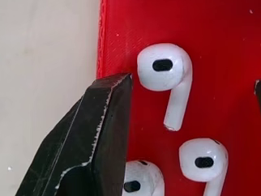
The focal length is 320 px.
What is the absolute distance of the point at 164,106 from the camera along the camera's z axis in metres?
0.11

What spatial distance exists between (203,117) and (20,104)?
0.06 meters

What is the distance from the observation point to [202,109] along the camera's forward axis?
11.0cm

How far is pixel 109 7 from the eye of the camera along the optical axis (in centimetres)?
10.3

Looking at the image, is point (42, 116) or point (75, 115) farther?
point (42, 116)

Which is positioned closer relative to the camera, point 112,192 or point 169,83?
point 112,192

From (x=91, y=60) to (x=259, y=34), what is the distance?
57 millimetres

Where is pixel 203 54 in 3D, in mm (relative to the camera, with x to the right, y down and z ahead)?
(24, -14, 104)

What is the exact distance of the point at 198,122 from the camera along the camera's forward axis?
111 mm

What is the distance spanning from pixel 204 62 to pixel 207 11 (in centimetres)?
1.7

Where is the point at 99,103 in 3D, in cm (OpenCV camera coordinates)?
(-0.7, 0.1, 8.1)

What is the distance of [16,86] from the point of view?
11.4cm

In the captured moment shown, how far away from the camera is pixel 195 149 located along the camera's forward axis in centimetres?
11.2

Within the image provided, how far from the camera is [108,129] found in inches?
2.79

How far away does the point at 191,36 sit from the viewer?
10.3 cm

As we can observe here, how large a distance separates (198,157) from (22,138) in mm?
62

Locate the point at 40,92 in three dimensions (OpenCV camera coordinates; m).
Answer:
(-0.030, -0.002, 0.114)

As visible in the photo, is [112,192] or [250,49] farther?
[250,49]

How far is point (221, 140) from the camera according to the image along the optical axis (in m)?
0.11

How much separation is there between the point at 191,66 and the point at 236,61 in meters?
0.02
